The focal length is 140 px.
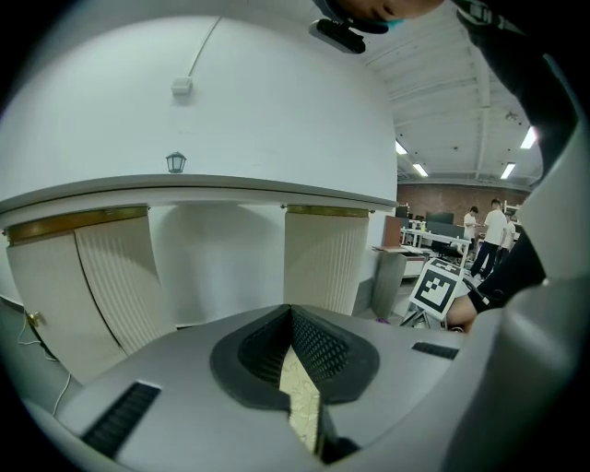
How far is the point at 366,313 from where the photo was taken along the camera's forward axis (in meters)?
1.238

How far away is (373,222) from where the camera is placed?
116.3cm

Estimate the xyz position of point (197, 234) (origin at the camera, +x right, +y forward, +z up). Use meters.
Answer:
(-0.431, 0.557, 0.007)

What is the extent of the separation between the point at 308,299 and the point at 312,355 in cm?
35.1

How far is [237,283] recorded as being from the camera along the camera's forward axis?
68.7cm

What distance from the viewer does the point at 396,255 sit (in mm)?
1026

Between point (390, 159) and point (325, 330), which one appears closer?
point (325, 330)

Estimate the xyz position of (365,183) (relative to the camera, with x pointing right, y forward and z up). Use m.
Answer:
(0.593, 1.029, 0.431)

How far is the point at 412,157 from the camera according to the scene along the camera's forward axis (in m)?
2.995

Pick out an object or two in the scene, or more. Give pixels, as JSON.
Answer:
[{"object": "seat", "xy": [300, 395]}]

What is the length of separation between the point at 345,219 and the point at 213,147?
632mm

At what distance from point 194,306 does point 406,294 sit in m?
1.582

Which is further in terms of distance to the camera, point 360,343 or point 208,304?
point 208,304

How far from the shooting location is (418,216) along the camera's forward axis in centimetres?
413.2

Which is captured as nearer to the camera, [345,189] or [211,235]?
[211,235]

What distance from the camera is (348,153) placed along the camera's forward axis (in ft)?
2.906

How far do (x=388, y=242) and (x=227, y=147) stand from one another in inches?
61.40

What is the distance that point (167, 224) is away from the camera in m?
0.482
